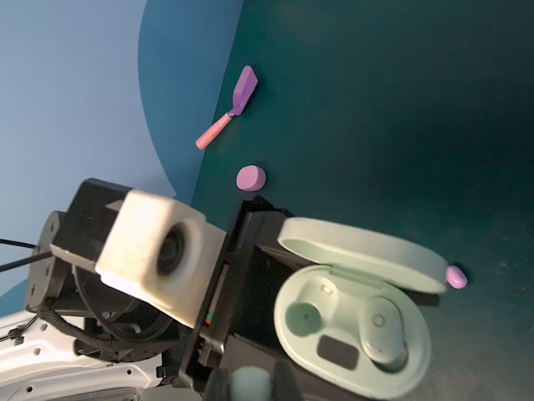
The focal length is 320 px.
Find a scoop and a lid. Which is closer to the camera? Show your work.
Scoop: pixel (247, 82), depth ≈ 64.2 cm
Lid: pixel (345, 247), depth ≈ 10.8 cm
Compare the depths: 10.8 < 64.2
Answer: lid
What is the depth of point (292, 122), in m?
0.550
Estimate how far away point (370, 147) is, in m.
0.428
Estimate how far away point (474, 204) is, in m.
0.325
